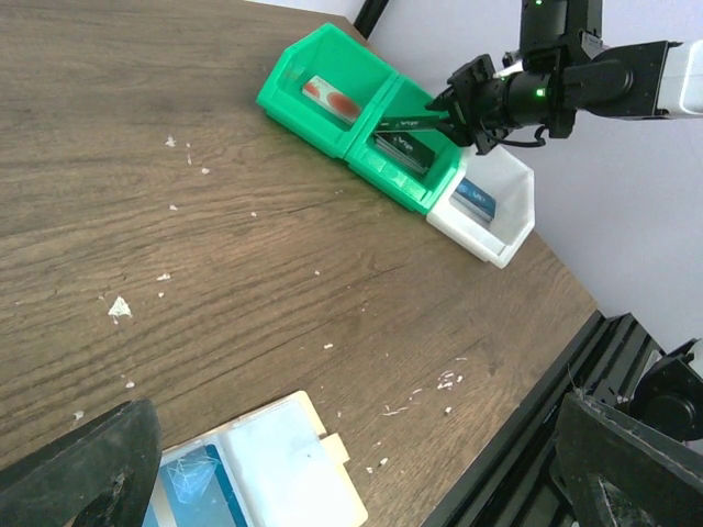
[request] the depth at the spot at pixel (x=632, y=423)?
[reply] Approximately 76 millimeters.
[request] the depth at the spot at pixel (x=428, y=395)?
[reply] Approximately 403 millimeters.
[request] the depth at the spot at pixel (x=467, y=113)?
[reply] Approximately 503 millimeters.
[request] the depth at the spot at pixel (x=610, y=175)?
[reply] Approximately 661 millimeters.
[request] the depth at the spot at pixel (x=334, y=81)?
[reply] Approximately 624 millimeters.
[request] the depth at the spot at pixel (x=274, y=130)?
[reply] Approximately 520 millimeters.
